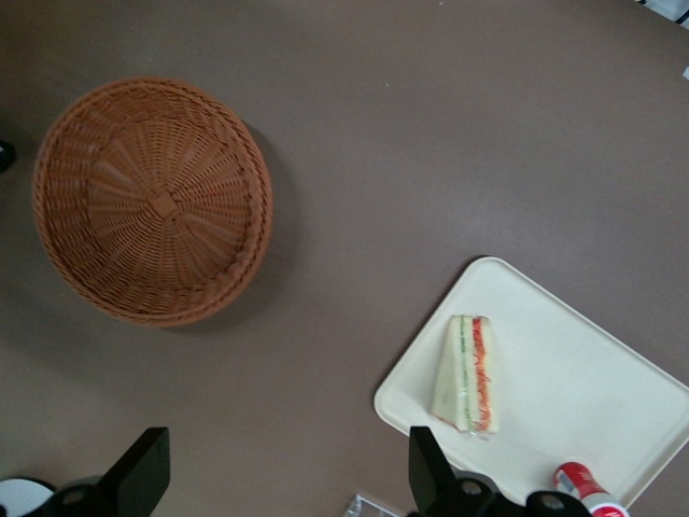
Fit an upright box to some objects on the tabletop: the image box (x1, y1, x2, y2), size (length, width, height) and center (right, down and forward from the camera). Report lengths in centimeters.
brown wicker basket: [33, 79, 272, 326], [28.2, 28.0, 5.6], [-22.8, -6.5, 52.2] cm

